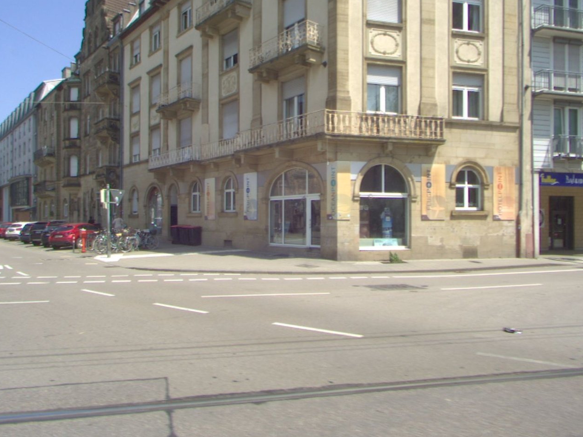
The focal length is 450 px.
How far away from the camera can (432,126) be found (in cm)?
1836

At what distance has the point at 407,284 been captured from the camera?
1228cm

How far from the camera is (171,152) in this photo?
28.9 meters

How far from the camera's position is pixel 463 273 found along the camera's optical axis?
16.1 metres

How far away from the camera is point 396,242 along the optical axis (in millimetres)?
18874

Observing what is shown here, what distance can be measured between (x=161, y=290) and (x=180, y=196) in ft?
59.1

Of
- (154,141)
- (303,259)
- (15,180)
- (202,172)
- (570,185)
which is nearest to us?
(303,259)

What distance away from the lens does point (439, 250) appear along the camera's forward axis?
19015 mm

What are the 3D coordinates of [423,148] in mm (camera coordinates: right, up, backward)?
(5389, 2753, -18797)

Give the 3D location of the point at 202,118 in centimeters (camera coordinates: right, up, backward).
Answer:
(-512, 550, -2584)

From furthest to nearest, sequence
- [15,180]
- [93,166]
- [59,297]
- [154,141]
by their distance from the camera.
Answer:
[15,180] > [93,166] > [154,141] > [59,297]

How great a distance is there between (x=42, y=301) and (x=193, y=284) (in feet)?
12.5

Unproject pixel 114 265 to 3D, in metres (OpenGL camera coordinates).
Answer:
(-6.95, -1.76, -17.61)

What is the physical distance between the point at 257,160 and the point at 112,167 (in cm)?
1880

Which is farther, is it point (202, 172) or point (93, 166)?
point (93, 166)

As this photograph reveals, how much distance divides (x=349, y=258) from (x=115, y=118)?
2555 centimetres

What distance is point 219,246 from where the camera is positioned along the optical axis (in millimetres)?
23664

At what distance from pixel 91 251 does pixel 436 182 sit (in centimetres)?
1733

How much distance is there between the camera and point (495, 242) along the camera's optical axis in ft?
64.7

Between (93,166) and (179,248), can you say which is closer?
(179,248)

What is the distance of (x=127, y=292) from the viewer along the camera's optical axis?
32.7 ft

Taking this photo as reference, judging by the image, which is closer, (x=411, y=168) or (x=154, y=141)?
(x=411, y=168)

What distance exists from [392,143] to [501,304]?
33.0 feet
